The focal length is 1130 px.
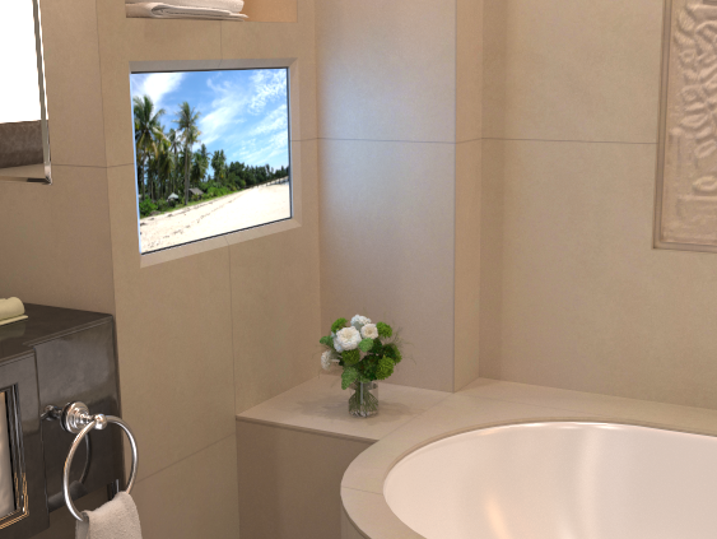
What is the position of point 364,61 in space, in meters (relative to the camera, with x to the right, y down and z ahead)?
(0.02, -0.49, 2.69)

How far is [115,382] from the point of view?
2197 millimetres

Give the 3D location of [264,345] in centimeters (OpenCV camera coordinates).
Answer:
(-22, 18, 265)

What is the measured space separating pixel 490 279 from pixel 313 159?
1.73ft

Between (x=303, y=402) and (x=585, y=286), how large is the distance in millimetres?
721

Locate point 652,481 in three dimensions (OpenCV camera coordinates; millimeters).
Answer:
(648, 466, 2464)

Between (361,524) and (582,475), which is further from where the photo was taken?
(582,475)

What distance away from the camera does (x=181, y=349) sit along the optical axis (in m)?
2.38

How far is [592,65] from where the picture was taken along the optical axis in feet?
8.44

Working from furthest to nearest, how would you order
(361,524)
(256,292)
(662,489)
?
(256,292) → (662,489) → (361,524)

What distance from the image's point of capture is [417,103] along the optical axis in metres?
2.64

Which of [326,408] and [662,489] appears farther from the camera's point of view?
[326,408]

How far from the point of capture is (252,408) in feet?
8.60

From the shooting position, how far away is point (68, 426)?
2077 millimetres

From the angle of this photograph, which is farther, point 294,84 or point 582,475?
point 294,84

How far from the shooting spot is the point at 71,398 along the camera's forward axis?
6.87 feet

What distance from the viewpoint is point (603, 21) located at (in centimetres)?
255

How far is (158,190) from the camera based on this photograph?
231cm

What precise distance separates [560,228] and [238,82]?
2.70ft

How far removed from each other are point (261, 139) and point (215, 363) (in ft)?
1.73

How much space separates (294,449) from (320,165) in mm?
719

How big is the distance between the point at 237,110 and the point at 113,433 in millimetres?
773

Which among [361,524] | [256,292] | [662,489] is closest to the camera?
[361,524]
